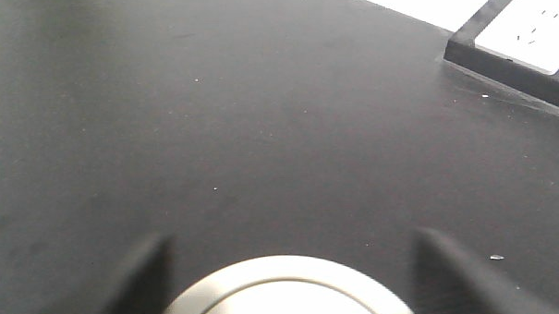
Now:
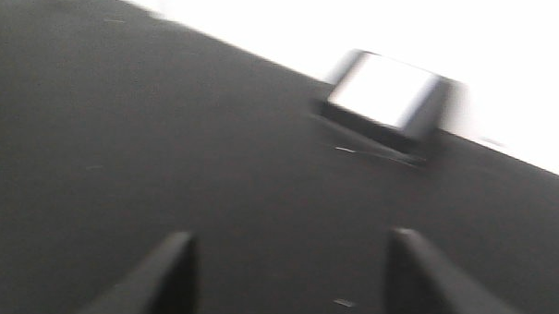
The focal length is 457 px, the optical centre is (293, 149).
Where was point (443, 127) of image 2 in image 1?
out of view
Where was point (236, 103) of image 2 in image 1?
[352, 43]
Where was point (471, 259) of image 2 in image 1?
out of view
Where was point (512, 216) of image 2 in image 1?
out of view
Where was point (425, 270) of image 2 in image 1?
on the gripper
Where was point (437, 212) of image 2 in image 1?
out of view
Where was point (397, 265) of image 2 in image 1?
on the gripper
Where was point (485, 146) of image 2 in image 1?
out of view
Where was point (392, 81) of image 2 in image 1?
[555, 21]
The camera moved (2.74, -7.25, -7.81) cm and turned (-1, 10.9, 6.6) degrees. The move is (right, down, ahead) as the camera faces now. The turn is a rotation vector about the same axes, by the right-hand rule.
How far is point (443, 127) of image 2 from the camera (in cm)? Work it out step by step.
In image 1: out of view, so can't triangulate
Depth ≈ 59.2 cm
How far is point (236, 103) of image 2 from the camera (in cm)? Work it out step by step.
In image 1: (352, 43)
Lens distortion: small
With the camera's turn undone = (352, 43) rotated by (1, -10.9, -6.6) degrees = (252, 34)
Parallax in y = 34 - 103 = -69 px
Pixels from centre = 34 - 149 = -115 px
Depth = (focal length * move down - pixels from centre * move ahead) / parallax = (457 * (-7.25) - (-115) * (-7.81)) / (-69) = (-3313.25 - 898.15) / (-69) = -4211.4 / (-69) = 61.0 cm
